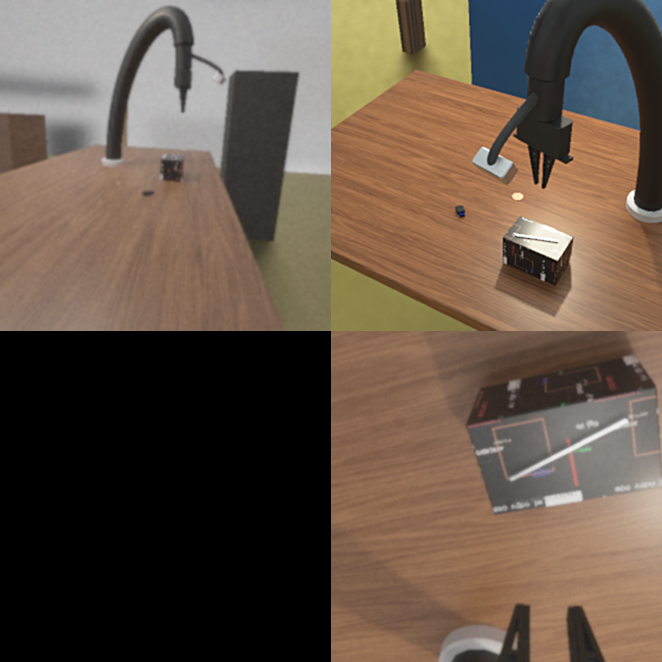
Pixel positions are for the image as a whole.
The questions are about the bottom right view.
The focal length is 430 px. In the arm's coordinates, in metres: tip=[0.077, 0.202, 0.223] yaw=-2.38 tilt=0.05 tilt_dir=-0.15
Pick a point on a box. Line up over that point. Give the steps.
Box: at (560, 421)
Spot straight below the gripper: (546, 425)
Gap right in the picture ≈ 0.008 m
Gap up in the picture ≈ 0.004 m
Picture right, in the arm's axes = (cos(yaw), sin(yaw)) = (cos(-2.38), sin(-2.38)) = (-0.724, -0.690)
Picture up, in the arm's axes = (-sin(yaw), cos(yaw)) = (0.690, -0.724)
Move = gap right × picture right + gap up × picture up = 0.008 × (-0.724, -0.690) + 0.004 × (0.690, -0.724) = (-0.003, -0.008) m
New position = tip + move = (0.077, 0.202) + (-0.003, -0.008) = (0.074, 0.194) m
Length of the move = √((-0.003)² + (-0.008)²) = 0.009 m
Lined up already (within 0.02 m)? 0.009 < 0.02, so yes
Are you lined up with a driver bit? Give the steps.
Driver bit: at (569, 448)
Spot straight below the gripper: (546, 425)
Gap right in the picture ≈ 0.014 m
Gap up in the picture ≈ -0.012 m
Picture right, in the arm's axes = (cos(yaw), sin(yaw)) = (cos(-2.38), sin(-2.38)) = (-0.724, -0.690)
Picture up, in the arm's axes = (-sin(yaw), cos(yaw)) = (0.690, -0.724)
Move = gap right × picture right + gap up × picture up = 0.014 × (-0.724, -0.690) + (-0.012) × (0.690, -0.724) = (-0.018, -0.001) m
New position = tip + move = (0.077, 0.202) + (-0.018, -0.001) = (0.059, 0.201) m
Length of the move = √((-0.018)² + (-0.001)²) = 0.018 m
Lined up (within 0.02 m)? 0.018 < 0.02, so yes
